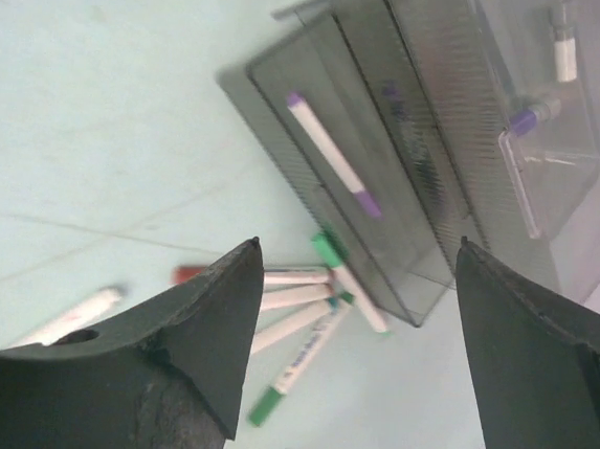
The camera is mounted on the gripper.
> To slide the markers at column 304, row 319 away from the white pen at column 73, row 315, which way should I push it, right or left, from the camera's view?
right
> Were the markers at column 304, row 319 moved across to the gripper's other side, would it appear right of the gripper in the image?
yes
